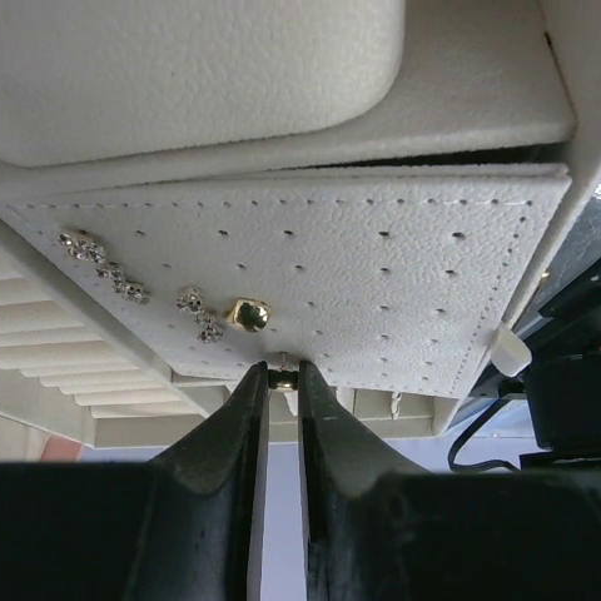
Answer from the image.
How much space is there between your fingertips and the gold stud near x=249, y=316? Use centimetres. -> 4.1 centimeters
